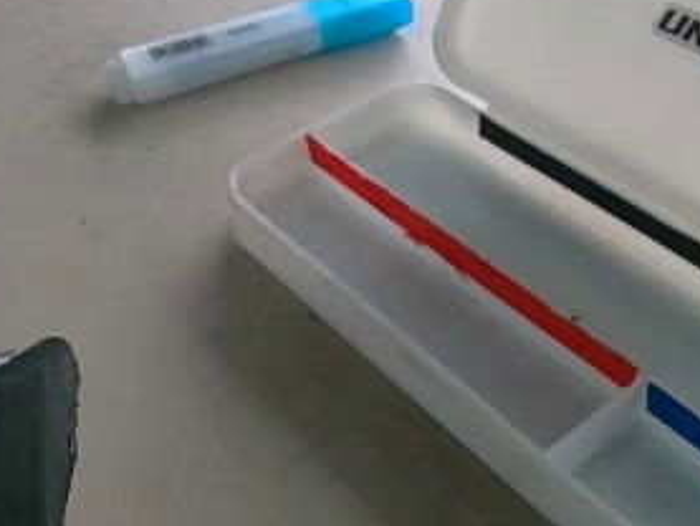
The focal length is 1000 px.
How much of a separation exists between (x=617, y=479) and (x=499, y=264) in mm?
77

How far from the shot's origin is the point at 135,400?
255 mm

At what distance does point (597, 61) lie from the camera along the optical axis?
29.2cm

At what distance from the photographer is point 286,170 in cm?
31.6

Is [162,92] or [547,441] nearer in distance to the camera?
[547,441]

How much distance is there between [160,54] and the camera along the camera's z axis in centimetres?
35.0

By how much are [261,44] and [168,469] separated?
17.3cm

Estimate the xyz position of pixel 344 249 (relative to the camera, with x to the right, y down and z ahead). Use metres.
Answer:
(-0.002, -0.004, 0.291)

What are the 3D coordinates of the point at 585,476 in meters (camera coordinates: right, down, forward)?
(0.054, 0.049, 0.230)

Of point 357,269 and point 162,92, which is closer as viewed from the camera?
point 357,269

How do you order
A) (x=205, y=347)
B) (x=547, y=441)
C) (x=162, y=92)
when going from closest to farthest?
(x=547, y=441)
(x=205, y=347)
(x=162, y=92)

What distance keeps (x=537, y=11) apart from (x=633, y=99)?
1.63 inches

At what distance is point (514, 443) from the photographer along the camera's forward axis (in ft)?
0.748

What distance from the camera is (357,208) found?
305 mm

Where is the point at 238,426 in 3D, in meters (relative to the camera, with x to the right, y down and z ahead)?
(-0.028, 0.041, 0.248)

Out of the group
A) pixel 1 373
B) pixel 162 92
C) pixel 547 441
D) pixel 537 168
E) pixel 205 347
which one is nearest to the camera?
pixel 1 373

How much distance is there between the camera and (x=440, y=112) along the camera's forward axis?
0.341 metres

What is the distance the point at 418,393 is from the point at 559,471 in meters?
0.043

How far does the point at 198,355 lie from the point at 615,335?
0.361 ft

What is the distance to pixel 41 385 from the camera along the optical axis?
0.087 meters

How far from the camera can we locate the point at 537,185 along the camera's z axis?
310mm

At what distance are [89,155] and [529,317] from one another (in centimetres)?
16.0

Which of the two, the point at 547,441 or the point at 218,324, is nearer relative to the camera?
the point at 547,441
